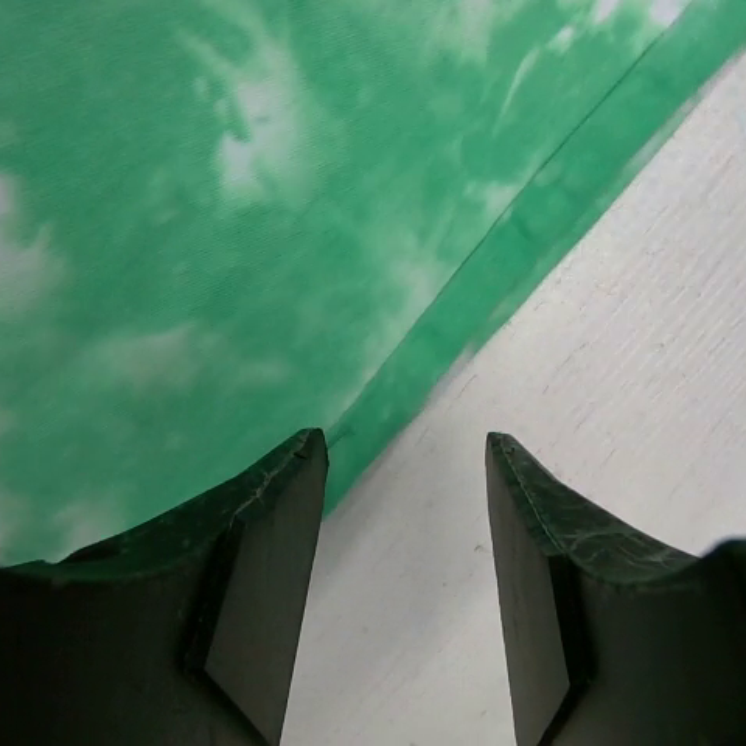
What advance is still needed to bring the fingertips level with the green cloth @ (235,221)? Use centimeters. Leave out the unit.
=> 4.4
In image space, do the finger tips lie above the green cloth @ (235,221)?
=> no
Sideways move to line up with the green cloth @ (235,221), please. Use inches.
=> left by 1.6
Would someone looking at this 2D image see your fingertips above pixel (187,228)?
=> no
